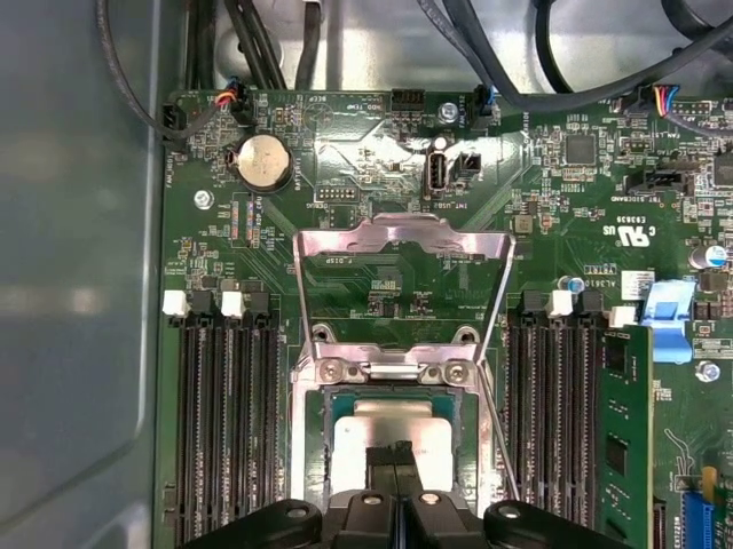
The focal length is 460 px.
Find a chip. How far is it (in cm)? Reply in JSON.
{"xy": [578, 145], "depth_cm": 17.6}
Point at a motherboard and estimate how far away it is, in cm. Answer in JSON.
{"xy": [301, 343], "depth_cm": 17.3}
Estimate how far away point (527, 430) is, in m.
0.169
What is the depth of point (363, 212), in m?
0.176
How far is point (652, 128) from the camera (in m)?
0.176
